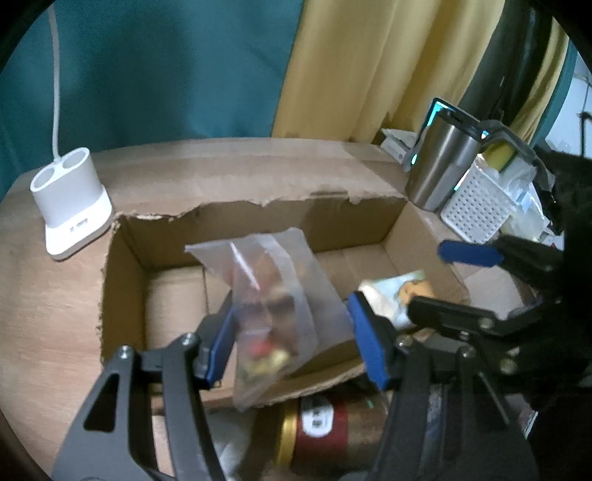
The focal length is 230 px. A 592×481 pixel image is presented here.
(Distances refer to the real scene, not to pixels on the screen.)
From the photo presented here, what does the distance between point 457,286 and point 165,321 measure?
0.240 meters

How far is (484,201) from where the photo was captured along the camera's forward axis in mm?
249

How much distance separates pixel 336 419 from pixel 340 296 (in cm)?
11.8

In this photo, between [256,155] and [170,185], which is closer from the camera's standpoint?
[170,185]

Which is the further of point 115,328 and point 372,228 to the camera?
point 372,228

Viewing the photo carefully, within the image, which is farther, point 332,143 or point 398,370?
point 332,143

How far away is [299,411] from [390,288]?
0.415ft

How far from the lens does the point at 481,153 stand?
0.849ft

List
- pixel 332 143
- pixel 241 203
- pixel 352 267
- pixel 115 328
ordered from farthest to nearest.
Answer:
pixel 332 143 > pixel 352 267 > pixel 241 203 > pixel 115 328

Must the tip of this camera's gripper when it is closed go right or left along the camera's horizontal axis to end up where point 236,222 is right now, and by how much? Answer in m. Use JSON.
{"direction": "left", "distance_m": 0.044}

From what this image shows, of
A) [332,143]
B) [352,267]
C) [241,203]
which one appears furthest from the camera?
[332,143]

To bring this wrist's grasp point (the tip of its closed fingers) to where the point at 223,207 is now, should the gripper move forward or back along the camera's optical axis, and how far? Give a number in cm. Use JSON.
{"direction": "forward", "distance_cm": 1.9}

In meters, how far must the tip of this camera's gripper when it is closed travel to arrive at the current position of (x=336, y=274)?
0.090

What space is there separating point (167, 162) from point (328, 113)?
0.948 feet

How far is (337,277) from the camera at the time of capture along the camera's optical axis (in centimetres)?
21.0

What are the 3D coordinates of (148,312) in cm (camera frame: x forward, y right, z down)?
(14.5, -11.7, 5.8)

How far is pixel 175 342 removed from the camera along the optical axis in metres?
0.068

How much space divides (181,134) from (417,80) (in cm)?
50.9

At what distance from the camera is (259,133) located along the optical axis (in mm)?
375

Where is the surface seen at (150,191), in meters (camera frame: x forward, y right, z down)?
(0.239, -0.185, -0.062)

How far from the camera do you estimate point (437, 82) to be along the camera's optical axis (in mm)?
335

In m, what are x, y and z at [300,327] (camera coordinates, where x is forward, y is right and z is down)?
(0.097, 0.002, 0.039)

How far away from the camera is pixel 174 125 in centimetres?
30.3

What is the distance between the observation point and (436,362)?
0.063m

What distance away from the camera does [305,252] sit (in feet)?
0.376

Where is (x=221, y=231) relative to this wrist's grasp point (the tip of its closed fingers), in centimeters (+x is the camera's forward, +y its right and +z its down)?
(3.3, -5.6, -4.1)

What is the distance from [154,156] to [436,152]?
0.426 m
